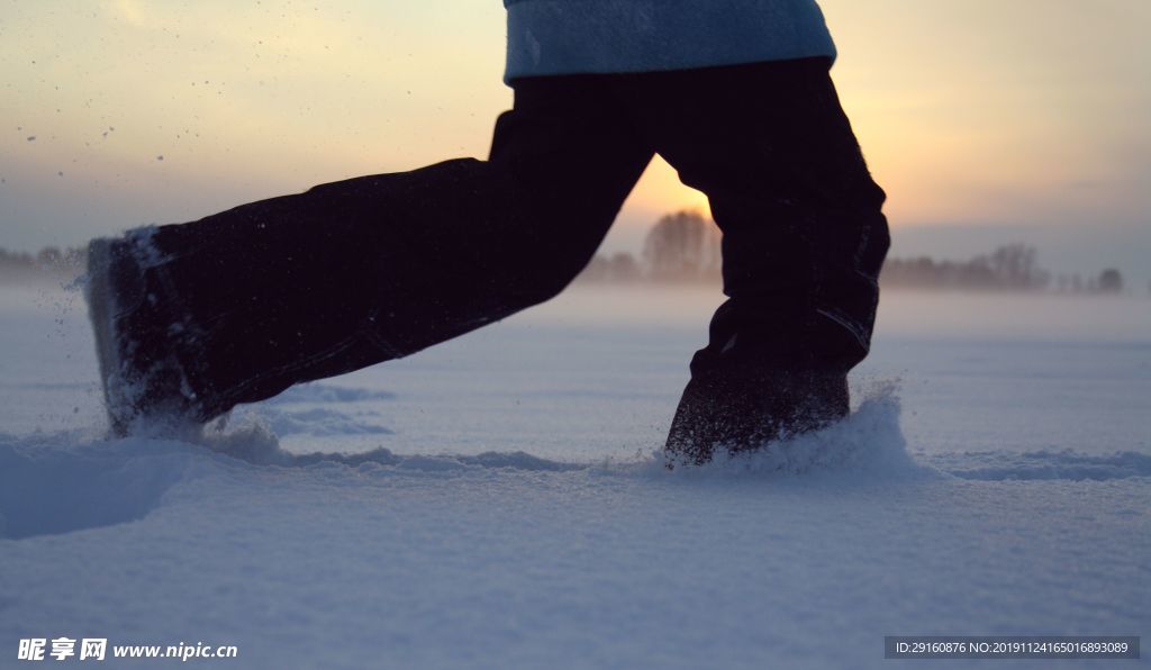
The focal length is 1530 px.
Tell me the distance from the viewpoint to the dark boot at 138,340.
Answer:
~226.7 centimetres
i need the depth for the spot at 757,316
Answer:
~235.4 centimetres
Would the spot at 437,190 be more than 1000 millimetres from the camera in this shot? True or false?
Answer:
True
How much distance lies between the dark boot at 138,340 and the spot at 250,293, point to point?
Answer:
~17.7 centimetres
